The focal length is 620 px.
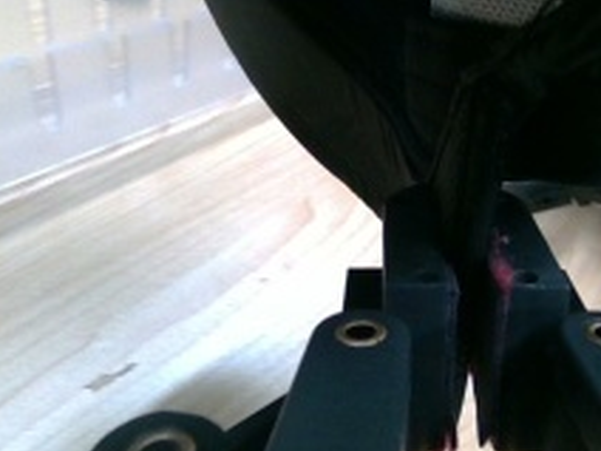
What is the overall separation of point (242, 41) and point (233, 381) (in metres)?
0.154

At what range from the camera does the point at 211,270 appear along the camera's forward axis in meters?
0.295

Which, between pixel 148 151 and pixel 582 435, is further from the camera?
pixel 148 151

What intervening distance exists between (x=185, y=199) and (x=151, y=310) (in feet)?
0.239

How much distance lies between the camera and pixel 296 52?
0.410 ft

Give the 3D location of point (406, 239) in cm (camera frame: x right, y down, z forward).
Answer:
(1.6, 0.2, 9.0)

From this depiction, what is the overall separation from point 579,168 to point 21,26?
327mm

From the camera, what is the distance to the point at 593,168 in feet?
0.274

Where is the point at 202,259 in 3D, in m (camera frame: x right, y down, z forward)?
(-0.045, 0.016, 0.299)

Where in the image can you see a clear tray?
[1,86]

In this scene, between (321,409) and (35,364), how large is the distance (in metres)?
0.212

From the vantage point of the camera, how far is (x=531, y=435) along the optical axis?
81 millimetres

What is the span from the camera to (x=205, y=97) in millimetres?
380

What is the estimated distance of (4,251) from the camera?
0.281 m

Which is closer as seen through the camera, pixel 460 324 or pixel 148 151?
pixel 460 324

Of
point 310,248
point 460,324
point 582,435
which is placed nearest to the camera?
point 582,435

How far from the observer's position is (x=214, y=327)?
0.273 m

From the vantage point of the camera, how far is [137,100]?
13.32 inches
